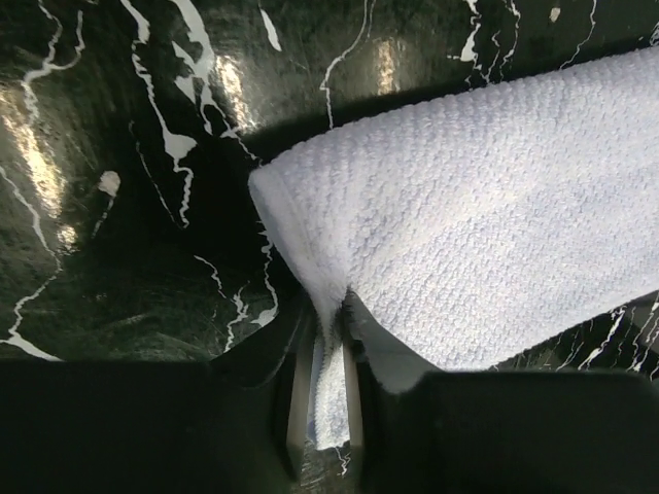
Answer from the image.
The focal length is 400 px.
Input: Check which of the point at column 257, row 160 and the point at column 571, row 358 is farther from the camera.
Output: the point at column 571, row 358
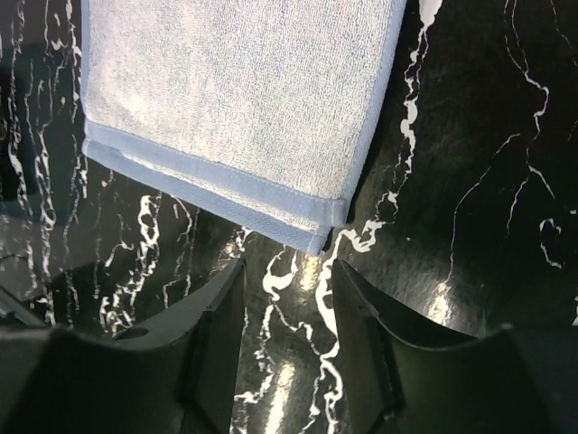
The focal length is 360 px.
Input: Check which of the point at column 335, row 353 and the point at column 549, row 241 is farther from the camera.
Output: the point at column 335, row 353
